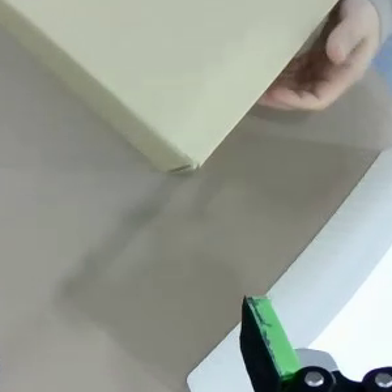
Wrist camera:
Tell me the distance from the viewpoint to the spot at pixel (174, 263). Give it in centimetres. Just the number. 43.6
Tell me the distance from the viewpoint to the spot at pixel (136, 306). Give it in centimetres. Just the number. 42.9
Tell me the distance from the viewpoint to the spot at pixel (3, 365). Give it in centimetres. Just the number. 40.2
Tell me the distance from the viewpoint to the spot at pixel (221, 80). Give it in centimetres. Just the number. 31.8
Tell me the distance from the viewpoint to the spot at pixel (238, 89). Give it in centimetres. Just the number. 32.1
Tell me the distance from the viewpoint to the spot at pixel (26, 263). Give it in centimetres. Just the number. 40.5
